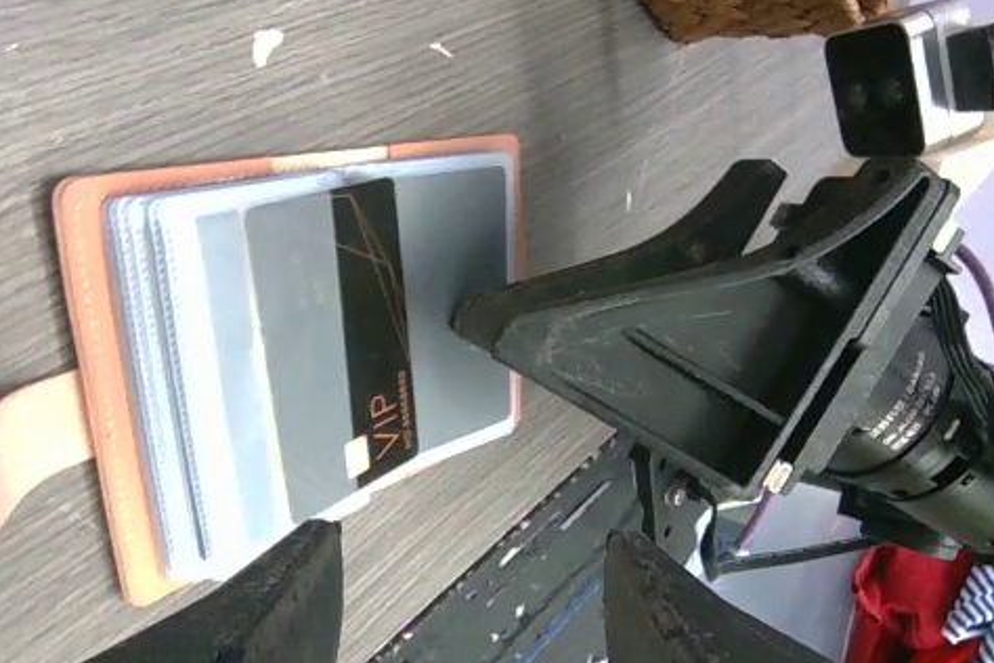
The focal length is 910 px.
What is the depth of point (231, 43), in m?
0.216
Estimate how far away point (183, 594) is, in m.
0.239
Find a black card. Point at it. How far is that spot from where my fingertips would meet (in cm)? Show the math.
Where the fingertips would meet: pixel (469, 543), depth: about 14.9 cm
Black card: pixel (363, 206), depth: about 24.3 cm
Forward = object depth - fingertip depth = 24.3 - 14.9 = 9.4 cm
Right of the fingertips: about -3.0 cm
Down from the fingertips: about -7.9 cm
Total distance = sqrt(forward^2 + right^2 + down^2) = sqrt(9.4^2 + (-3.0)^2 + (-7.9)^2) = 12.6 cm
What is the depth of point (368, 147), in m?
0.256
